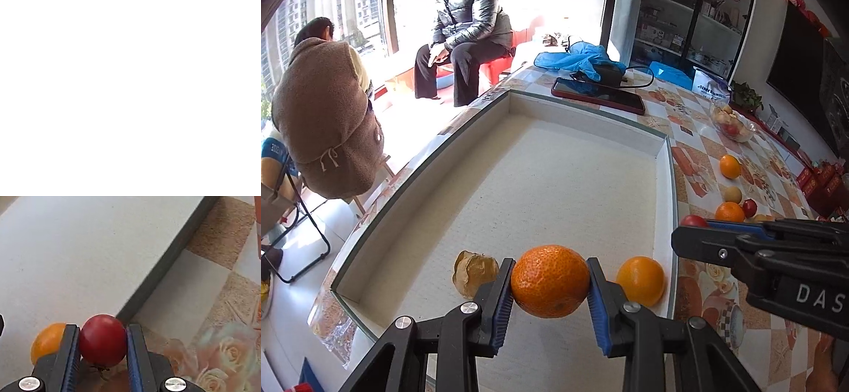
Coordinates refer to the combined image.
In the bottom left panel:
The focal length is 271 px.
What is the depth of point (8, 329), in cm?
19.4
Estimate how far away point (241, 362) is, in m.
0.15
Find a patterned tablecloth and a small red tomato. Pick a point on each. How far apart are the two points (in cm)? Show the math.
Patterned tablecloth: pixel (240, 244), depth: about 18.5 cm
Small red tomato: pixel (103, 346), depth: about 10.7 cm
Gap in the image plane: about 11.4 cm
Depth gap = 18.5 - 10.7 = 7.8 cm
Total distance = sqrt(gap in the image plane^2 + depth gap^2) = sqrt(11.4^2 + 7.8^2) = 13.8 cm
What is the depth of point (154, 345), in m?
0.17
